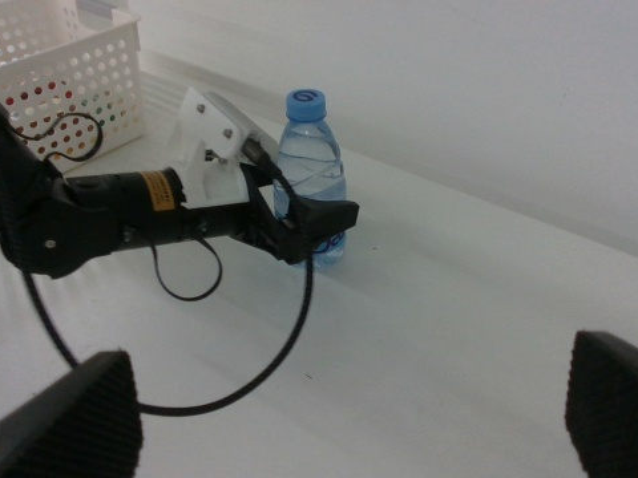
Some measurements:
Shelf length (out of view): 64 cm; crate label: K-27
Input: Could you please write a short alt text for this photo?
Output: A black robotic arm reaches across a white surface to a clear plastic bottle with a blue cap.
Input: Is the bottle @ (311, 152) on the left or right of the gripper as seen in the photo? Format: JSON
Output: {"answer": "left"}
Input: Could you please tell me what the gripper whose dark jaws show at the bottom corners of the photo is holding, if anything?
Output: Nothing is held between the dark jaws at the bottom corners.
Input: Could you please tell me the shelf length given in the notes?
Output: 64 cm
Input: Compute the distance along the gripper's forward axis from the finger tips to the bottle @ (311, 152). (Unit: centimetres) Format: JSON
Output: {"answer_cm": 39.1}
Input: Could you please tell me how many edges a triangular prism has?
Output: Nine edges
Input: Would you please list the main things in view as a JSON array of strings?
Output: ["robotic arm", "gripper", "plastic bottle", "perforated basket", "black cable", "white surface", "white wall"]
